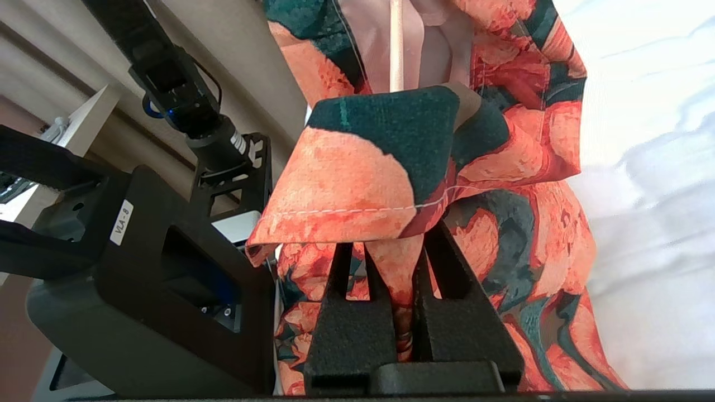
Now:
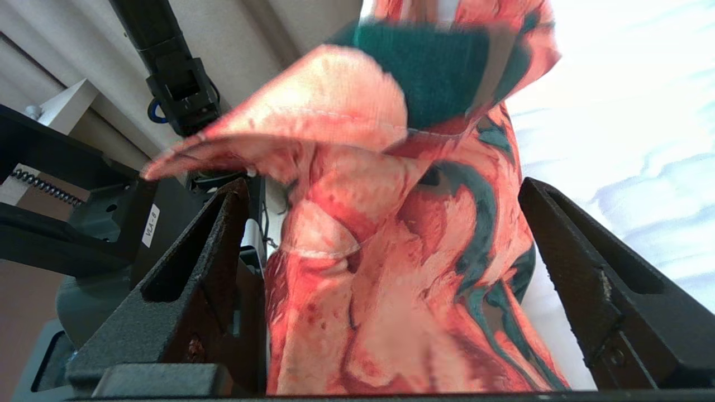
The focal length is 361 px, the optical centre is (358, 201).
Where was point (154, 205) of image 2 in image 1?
[126, 201]
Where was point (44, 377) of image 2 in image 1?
[62, 377]
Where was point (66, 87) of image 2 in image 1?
[92, 94]
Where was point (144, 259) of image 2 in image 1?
[112, 258]
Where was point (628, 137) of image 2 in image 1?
[660, 87]
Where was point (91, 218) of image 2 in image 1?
[58, 218]
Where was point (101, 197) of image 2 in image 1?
[71, 196]
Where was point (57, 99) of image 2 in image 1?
[83, 108]
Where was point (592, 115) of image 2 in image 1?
[616, 67]
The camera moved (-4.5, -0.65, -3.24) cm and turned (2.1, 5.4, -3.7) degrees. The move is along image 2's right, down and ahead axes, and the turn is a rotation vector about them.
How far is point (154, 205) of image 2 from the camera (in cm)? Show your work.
In image 1: (126, 201)
Lens distortion: small
Without the rotation = (126, 201) rotated by (-2.1, -5.4, 3.7) degrees = (75, 198)
Disparity in x = 75 - 154 = -79 px
Pixels from centre = 75 - 358 = -283 px
Depth = (focal length · move right - pixels from centre · move ahead) / disparity = (361 · (-4.5) - (-283) · (-3.24)) / (-79) = (-1624.5 - 916.92) / (-79) = -2541.42 / (-79) = 32.2 cm
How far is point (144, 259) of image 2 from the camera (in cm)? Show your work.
In image 1: (112, 258)
Lens distortion: small
Without the rotation = (112, 258) rotated by (-2.1, -5.4, 3.7) degrees = (53, 258)
Disparity in x = 53 - 144 = -91 px
Pixels from centre = 53 - 358 = -305 px
Depth = (focal length · move right - pixels from centre · move ahead) / disparity = (361 · (-4.5) - (-305) · (-3.24)) / (-91) = (-1624.5 - 988.2) / (-91) = -2612.7 / (-91) = 28.7 cm
